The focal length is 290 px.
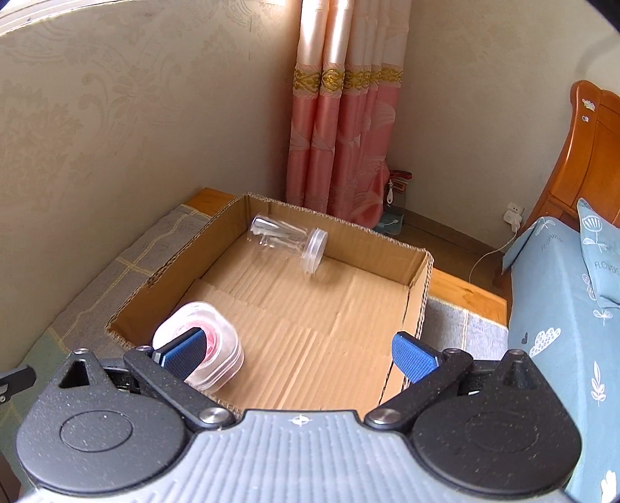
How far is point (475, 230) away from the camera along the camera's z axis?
4.068ft

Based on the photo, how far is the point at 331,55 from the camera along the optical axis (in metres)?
0.479

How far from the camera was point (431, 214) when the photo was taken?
1307 mm

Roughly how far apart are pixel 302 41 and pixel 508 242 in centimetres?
130.7

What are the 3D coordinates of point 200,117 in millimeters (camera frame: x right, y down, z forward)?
(-170, -252, 428)

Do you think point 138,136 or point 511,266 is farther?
point 511,266

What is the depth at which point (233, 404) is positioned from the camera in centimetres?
24.4

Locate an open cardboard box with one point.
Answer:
[420,279]

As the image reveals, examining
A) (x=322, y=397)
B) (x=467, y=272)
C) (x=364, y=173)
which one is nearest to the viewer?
(x=322, y=397)

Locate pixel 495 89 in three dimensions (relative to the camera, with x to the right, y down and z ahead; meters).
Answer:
(0.783, -0.702, 0.792)

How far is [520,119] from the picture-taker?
2.645ft

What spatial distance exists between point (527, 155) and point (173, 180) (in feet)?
4.293

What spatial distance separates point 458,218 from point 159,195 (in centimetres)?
131.1

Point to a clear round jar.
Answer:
[288, 241]

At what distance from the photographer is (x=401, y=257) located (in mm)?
339

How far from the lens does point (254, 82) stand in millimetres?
505

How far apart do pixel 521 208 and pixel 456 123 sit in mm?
506

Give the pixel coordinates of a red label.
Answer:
(210, 336)

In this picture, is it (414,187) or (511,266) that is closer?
(511,266)

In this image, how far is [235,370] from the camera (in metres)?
0.248

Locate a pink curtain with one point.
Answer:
(341, 115)
